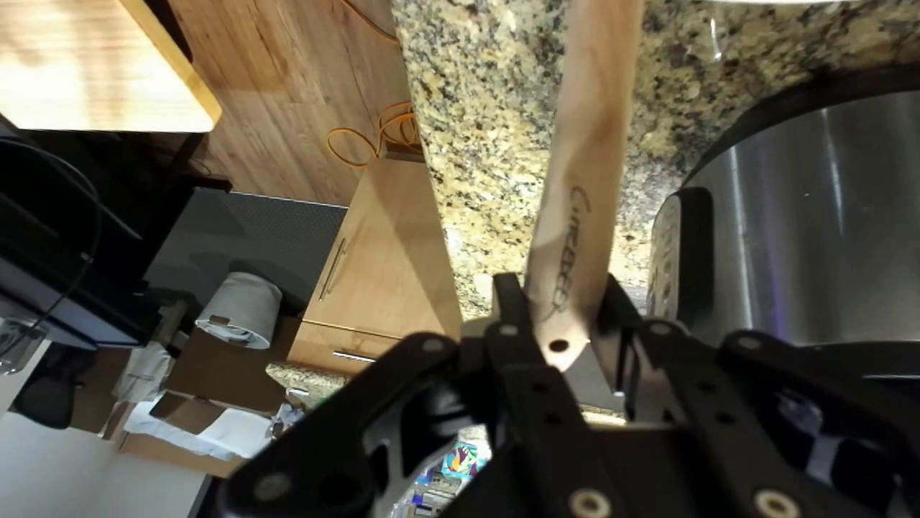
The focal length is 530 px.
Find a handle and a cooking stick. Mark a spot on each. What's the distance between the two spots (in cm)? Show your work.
Handle: pixel (324, 292), depth ≈ 150.0 cm
Cooking stick: pixel (573, 232), depth ≈ 14.3 cm
Difference in the image plane ≈ 43.7 cm
Depth difference = 150.0 - 14.3 = 135.7 cm
Straight-line distance = sqrt(difference in the image plane^2 + depth difference^2) = sqrt(43.7^2 + 135.7^2) = 142.6 cm
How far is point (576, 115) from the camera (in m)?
0.141
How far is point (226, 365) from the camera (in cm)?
343.4
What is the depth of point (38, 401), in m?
3.346
